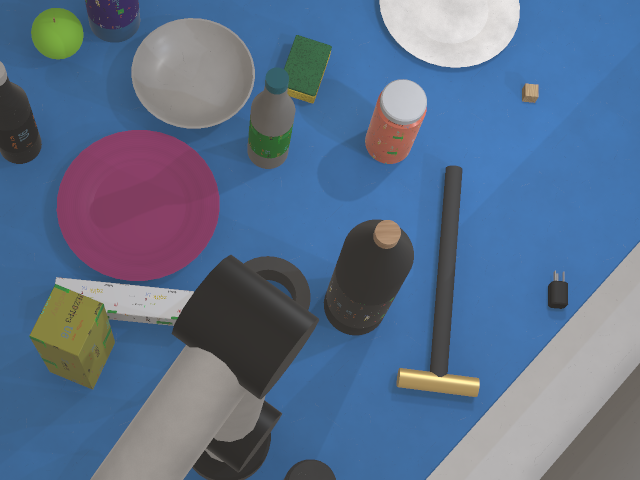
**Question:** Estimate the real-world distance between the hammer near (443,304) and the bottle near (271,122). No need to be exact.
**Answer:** Roughly 1 ft.

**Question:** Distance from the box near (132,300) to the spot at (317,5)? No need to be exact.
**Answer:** Roughly 2 ft.

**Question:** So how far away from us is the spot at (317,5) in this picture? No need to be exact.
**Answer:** Roughly 6 ft.

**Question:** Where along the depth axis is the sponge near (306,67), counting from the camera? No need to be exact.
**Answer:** Roughly 6 ft.

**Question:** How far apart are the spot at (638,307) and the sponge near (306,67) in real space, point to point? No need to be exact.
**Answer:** Roughly 3 ft.

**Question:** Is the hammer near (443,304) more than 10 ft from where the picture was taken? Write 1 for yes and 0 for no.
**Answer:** 0

